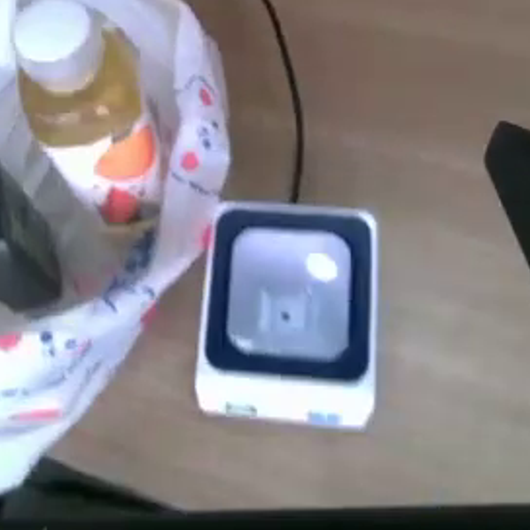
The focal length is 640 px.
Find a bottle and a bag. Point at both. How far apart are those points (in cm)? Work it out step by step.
Bottle: pixel (84, 106), depth ≈ 30.5 cm
Bag: pixel (28, 365), depth ≈ 30.4 cm
Difference across the image ≈ 12.7 cm
Depth difference = 30.5 − 30.4 = 0.1 cm
Distance = √(difference across the image² + depth difference²) = √(12.7² + 0.1²) = 12.7 cm
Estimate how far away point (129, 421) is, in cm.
37.5
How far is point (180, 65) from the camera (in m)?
0.383
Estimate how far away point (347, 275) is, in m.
0.339
